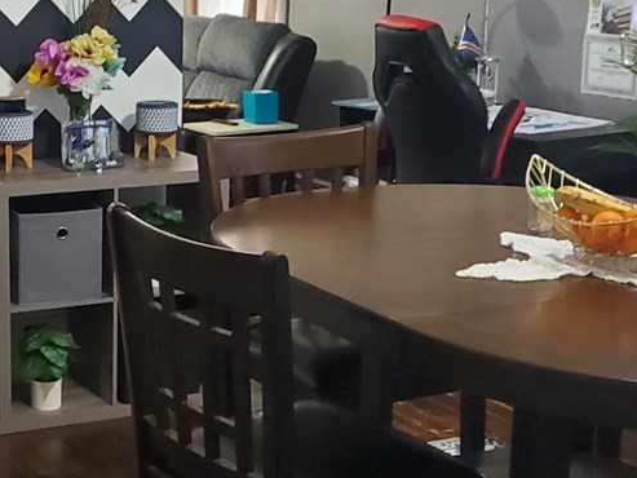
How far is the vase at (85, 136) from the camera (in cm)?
455.7
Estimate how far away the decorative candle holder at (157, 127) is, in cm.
472.9
